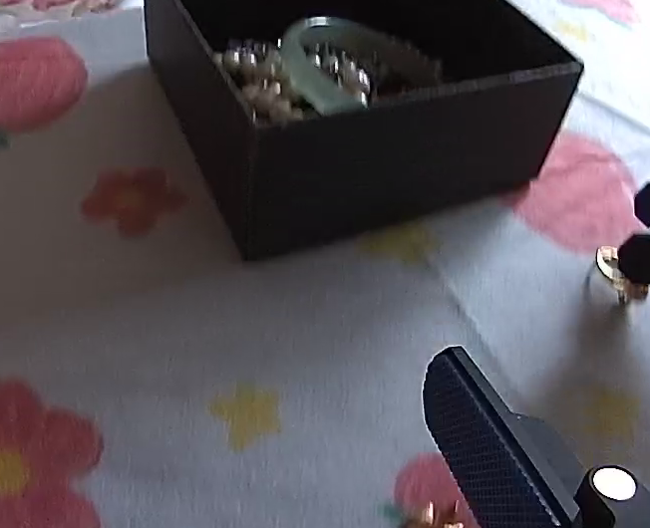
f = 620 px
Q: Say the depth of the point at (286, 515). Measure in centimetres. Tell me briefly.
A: Looks like 14.5 cm.
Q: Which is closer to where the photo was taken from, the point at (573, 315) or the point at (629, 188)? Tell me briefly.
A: Pretty sure it's the point at (573, 315).
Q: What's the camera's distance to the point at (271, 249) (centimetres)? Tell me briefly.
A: The depth is 19.1 cm.
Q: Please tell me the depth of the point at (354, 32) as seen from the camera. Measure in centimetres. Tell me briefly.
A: Depth: 23.7 cm.
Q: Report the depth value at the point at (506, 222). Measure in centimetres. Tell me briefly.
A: I'd say 22.2 cm.
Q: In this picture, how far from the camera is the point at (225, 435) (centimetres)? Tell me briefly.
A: Around 15.6 cm.
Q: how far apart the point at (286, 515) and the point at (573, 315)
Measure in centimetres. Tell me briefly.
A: It's about 11.6 cm.
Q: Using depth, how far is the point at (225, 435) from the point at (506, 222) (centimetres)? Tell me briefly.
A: About 12.8 cm.
